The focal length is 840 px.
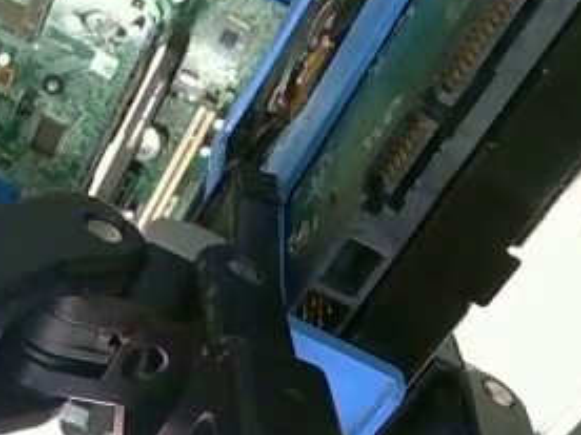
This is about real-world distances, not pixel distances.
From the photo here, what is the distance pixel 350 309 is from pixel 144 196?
1.210 feet

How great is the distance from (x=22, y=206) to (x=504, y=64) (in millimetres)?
64

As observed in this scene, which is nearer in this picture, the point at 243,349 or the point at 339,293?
the point at 243,349

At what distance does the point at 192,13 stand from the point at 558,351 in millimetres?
324

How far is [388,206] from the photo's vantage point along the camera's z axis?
120 mm

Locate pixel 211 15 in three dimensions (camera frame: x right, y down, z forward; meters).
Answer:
(-0.041, -0.103, 0.440)

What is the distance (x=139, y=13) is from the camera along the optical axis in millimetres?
440

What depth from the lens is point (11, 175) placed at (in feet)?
1.570

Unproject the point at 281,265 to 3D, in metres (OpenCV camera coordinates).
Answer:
(-0.001, 0.007, 0.121)

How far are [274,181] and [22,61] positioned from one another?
33.9cm

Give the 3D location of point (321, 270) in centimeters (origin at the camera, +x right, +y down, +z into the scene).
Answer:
(0.4, 0.8, 12.4)

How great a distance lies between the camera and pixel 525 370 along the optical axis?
1.852 ft

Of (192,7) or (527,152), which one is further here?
(192,7)

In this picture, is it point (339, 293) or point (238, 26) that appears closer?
point (339, 293)

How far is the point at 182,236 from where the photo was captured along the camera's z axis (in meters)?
0.129

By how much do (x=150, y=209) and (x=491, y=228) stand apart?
367 millimetres

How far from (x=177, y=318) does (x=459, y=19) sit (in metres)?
0.055

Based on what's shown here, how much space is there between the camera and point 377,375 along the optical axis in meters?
0.117

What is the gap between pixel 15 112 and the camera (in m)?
0.461

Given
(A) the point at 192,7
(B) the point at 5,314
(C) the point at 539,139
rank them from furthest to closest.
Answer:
(A) the point at 192,7
(C) the point at 539,139
(B) the point at 5,314

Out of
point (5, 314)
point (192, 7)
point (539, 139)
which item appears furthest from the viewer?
point (192, 7)

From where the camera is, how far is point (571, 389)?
1.878 feet

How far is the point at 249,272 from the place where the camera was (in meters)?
0.114
